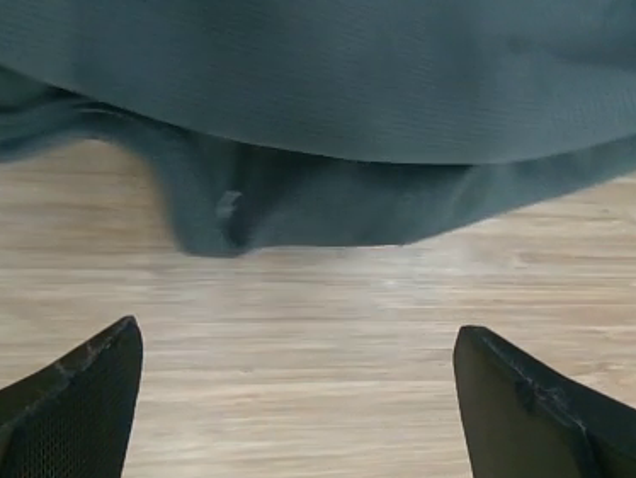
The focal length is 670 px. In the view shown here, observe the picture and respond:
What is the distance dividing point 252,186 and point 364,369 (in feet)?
0.230

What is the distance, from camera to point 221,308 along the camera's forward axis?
18.3 cm

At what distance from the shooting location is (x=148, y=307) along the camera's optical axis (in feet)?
0.585

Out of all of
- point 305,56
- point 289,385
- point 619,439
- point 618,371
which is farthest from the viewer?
point 618,371

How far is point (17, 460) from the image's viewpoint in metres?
0.083

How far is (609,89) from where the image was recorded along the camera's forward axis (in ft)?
0.565

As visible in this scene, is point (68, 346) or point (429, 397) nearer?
point (68, 346)

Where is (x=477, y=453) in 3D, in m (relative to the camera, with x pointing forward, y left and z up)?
(0.130, -0.031, -0.042)

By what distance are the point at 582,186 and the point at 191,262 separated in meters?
0.109

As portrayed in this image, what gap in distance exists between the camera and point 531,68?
172 millimetres

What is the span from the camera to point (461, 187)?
175 mm

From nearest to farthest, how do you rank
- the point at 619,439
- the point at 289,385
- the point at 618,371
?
the point at 619,439
the point at 289,385
the point at 618,371

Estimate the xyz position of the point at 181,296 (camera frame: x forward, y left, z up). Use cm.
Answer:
(17.9, 3.7, -1.6)

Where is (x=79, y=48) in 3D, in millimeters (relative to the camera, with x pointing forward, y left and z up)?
(144, 51, 41)

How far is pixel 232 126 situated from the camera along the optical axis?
0.157 m

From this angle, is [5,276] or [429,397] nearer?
[5,276]

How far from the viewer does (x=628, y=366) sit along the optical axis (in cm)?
22.2

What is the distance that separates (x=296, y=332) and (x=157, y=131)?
0.070m

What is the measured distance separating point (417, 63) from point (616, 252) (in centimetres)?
9.0

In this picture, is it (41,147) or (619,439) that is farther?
(41,147)

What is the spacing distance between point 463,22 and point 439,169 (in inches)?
1.43

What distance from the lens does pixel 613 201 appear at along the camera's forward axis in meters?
0.196

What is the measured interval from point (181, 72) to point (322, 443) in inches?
4.75
